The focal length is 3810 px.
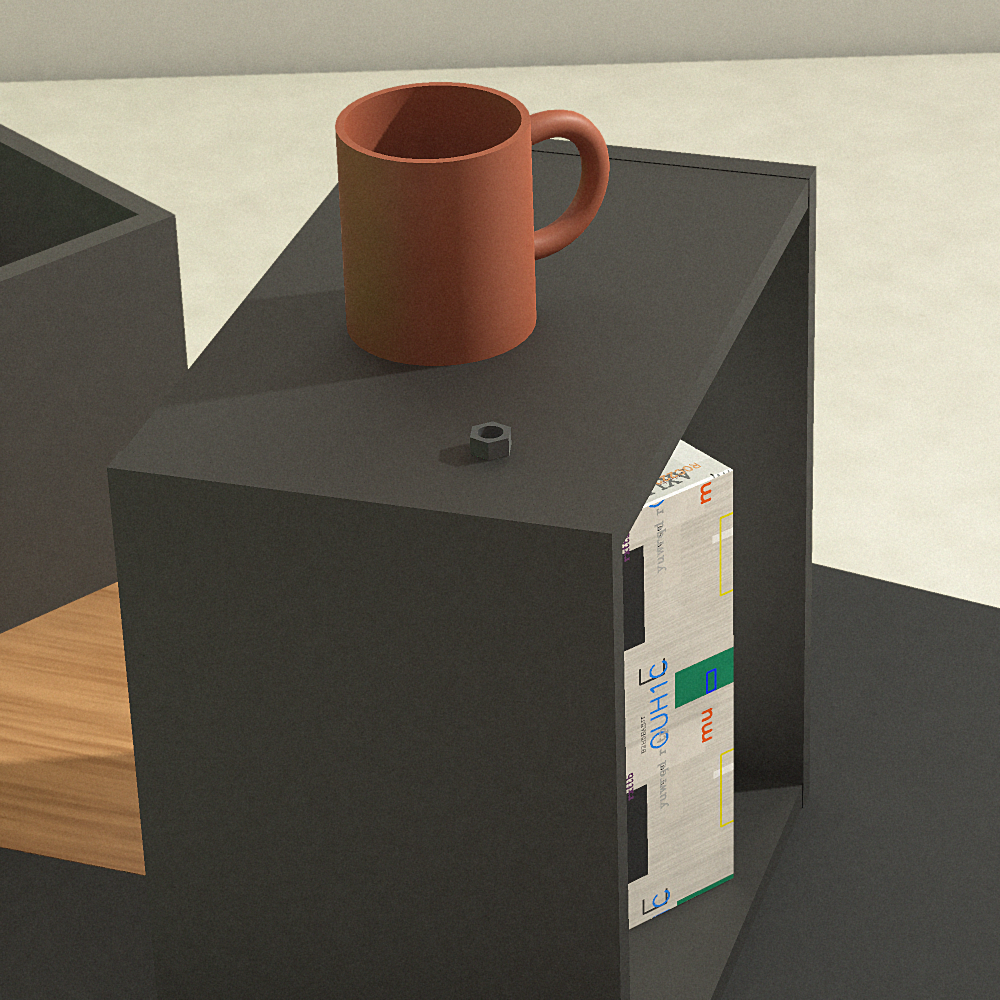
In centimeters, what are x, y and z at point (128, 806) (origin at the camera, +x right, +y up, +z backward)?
(-15.5, -12.8, -158.8)

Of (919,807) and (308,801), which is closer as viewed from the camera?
(308,801)

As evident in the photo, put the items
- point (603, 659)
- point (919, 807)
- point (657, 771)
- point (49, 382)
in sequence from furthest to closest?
point (49, 382), point (919, 807), point (657, 771), point (603, 659)

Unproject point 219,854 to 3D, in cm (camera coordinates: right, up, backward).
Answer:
(-9.7, -12.3, -132.2)

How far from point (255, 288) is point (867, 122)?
3082mm

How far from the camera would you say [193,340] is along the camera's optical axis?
3965mm

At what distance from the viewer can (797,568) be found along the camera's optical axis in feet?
4.97

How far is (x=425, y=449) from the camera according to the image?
1259 mm

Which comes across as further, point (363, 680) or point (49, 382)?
point (49, 382)

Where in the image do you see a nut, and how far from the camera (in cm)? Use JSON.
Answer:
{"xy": [490, 441], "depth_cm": 124.9}

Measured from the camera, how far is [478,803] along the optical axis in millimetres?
1276

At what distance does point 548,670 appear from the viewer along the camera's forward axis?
124.1 cm

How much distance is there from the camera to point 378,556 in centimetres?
123.9

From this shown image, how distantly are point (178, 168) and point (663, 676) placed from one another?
9.712 feet

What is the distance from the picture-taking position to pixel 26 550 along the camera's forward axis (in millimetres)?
1702

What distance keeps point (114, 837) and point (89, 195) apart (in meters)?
0.31

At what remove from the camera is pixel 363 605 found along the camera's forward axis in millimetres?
1250

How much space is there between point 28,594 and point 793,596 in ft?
1.25
